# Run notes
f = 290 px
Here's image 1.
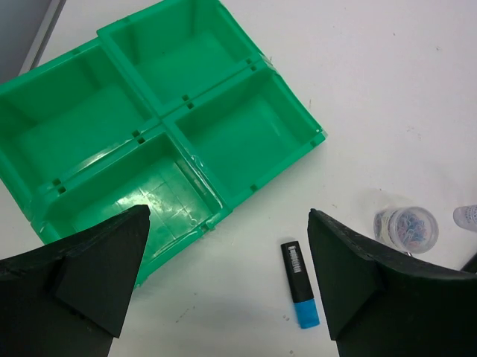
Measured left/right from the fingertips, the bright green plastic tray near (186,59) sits seven centimetres left.
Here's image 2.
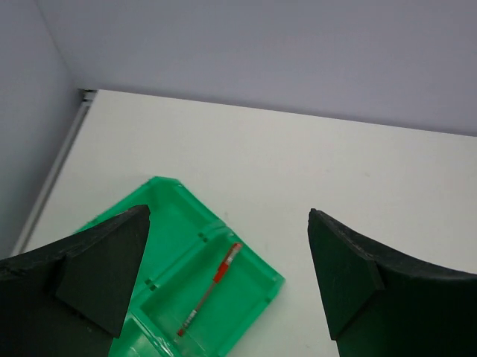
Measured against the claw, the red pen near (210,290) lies left.
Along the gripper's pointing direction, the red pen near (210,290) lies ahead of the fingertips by six centimetres.
